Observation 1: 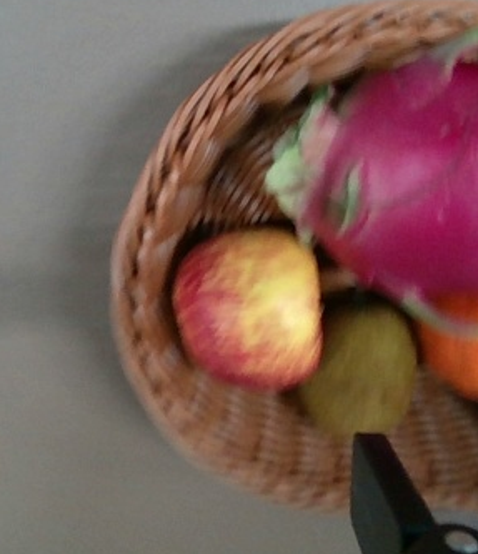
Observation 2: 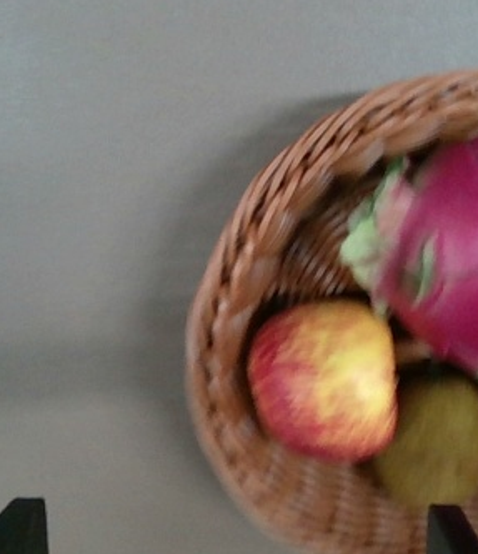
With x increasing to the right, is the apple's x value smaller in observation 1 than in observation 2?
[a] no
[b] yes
[b] yes
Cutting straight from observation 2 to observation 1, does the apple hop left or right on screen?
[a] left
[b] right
[a] left
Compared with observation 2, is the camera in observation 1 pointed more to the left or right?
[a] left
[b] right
[b] right
